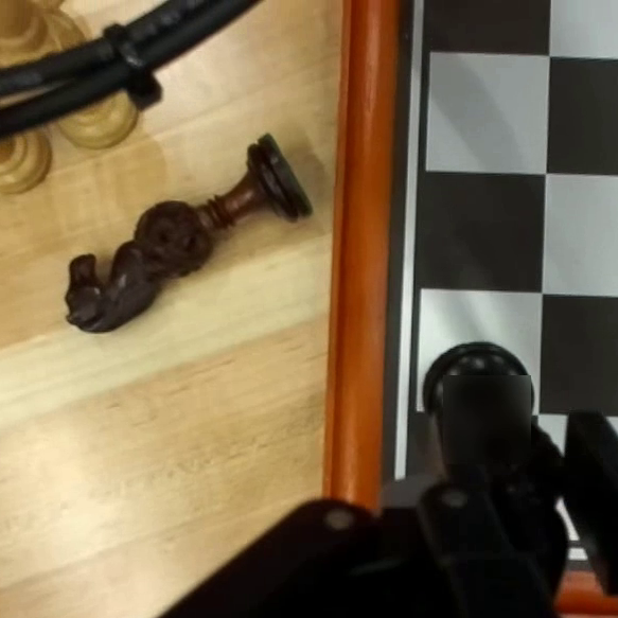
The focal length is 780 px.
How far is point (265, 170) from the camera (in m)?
0.251
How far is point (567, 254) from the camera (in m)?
0.256
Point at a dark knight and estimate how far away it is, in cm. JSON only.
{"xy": [170, 239], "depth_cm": 25.6}
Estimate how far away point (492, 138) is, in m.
0.258
